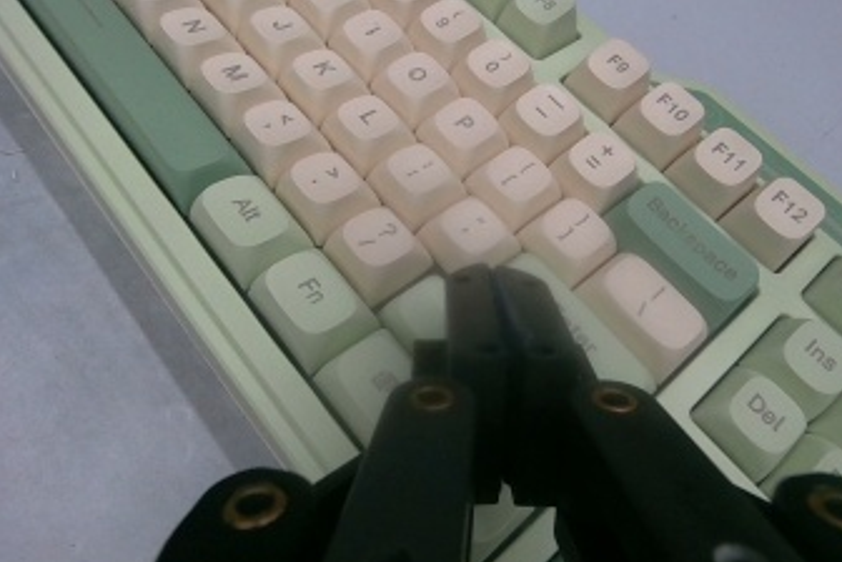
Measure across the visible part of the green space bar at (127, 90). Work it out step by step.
Actual span: about 1.7 cm
Opposite edges: (104, 109), (163, 63)
Apparent span = sqrt((163 - 104)^2 + (109 - 63)^2) = 75 px
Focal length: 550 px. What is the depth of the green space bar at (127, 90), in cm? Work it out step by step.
Distance = focal length * actual span / apparent span = 550 * 1.7 / 75 = 12.5 cm
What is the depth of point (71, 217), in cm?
13.6
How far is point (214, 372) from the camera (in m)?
0.12
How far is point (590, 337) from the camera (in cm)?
11.2
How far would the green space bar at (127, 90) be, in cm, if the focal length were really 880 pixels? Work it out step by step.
Distance = focal length * actual span / apparent span = 880 * 1.7 / 75 = 19.9 cm
